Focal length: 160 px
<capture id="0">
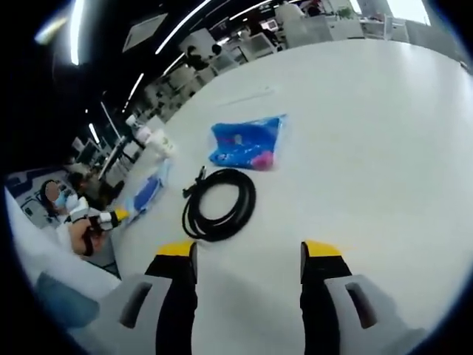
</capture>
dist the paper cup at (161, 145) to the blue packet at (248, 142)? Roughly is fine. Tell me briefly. Straight line: 282 mm.
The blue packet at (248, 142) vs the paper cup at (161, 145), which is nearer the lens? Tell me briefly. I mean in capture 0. the blue packet
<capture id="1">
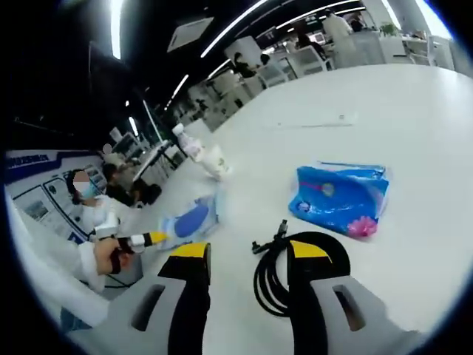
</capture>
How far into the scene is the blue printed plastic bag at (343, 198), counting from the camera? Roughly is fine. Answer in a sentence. It's about 172 mm away.
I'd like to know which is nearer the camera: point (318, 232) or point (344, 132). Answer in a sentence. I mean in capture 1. Point (318, 232) is the nearer one.
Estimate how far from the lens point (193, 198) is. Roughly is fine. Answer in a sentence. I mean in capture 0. Its depth is about 224 mm.
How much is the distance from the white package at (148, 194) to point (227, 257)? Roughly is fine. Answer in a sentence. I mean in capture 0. They're about 288 mm apart.
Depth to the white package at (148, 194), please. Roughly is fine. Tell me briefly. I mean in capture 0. 333 mm or so.
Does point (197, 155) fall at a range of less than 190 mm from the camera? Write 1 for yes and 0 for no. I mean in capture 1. 0
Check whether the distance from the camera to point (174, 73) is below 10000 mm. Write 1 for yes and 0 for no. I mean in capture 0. 1
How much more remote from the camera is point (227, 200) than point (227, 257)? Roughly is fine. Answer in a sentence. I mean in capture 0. The gap is 52 mm.
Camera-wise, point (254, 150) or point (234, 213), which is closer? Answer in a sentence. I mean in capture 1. Point (234, 213) is closer to the camera.
